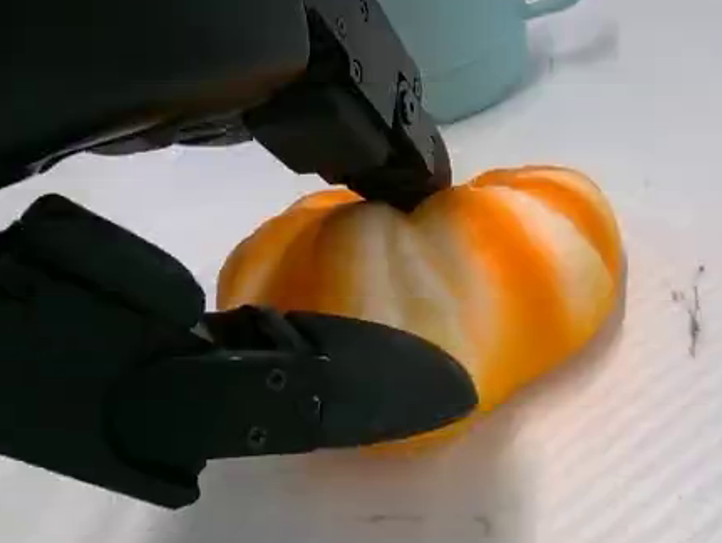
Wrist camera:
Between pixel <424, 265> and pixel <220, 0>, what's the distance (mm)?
Looks like 81mm.
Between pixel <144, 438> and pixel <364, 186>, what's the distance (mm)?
Looks like 75mm.
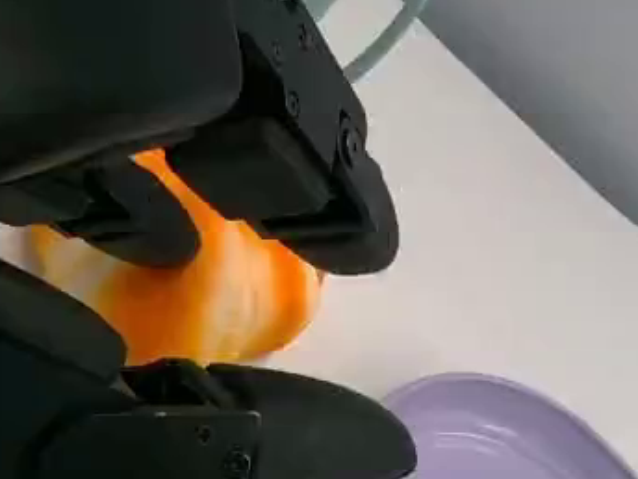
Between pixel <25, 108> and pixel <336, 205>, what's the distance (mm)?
Looks like 85mm.
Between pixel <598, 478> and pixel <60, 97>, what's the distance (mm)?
Looks like 303mm.
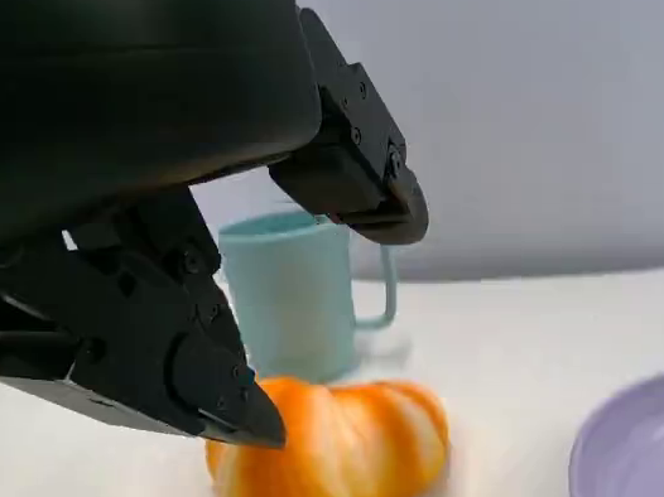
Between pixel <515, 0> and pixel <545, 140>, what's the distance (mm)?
Looks like 117mm.
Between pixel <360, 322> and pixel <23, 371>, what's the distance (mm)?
Looks like 246mm.
